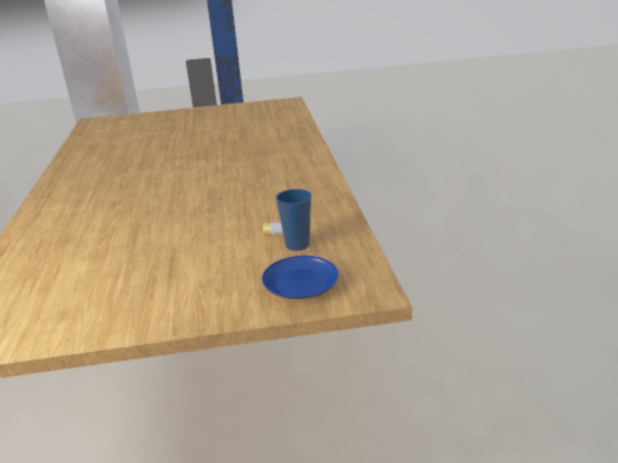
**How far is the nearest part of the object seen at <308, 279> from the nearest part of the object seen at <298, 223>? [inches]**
1.8 inches.

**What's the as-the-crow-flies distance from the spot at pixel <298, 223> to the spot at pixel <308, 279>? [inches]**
4.7 inches.

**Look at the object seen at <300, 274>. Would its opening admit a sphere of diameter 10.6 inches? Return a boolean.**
False

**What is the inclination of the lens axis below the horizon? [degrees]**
28°.

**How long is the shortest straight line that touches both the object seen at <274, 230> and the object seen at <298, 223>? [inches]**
0.6 inches.

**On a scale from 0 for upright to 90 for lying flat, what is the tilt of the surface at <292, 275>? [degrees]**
88°.

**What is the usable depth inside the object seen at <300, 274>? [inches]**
0.6 inches.

